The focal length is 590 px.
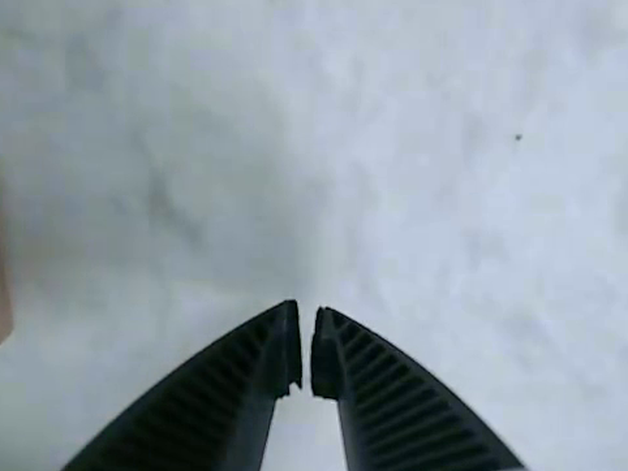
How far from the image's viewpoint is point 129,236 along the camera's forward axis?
12.8cm

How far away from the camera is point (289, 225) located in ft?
0.415

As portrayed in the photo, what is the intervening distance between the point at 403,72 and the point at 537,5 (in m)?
0.027

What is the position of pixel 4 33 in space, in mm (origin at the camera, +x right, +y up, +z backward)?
(-58, 38, -113)

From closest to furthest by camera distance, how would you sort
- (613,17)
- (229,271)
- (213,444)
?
(213,444), (613,17), (229,271)

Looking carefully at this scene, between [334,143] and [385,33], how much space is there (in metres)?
0.023

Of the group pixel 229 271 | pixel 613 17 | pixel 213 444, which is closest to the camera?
pixel 213 444

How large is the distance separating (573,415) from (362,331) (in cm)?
6.7

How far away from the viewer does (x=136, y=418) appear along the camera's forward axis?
9.4 centimetres

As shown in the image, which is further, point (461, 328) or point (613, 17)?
point (461, 328)

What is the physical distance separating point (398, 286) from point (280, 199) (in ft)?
0.109

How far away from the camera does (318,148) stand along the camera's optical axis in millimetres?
120

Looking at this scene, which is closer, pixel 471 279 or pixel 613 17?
pixel 613 17

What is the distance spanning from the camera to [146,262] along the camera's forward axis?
0.130m

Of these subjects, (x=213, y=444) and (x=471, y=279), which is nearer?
(x=213, y=444)

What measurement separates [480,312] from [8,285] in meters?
0.106

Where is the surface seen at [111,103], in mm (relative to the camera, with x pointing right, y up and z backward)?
(-40, 26, -117)

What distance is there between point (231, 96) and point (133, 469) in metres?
0.069

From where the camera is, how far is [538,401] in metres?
0.143

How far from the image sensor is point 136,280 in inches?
5.19

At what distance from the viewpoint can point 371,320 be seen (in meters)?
0.135

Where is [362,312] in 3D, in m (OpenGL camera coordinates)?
(0.011, -0.018, -0.134)

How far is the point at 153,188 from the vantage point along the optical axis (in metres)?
0.124
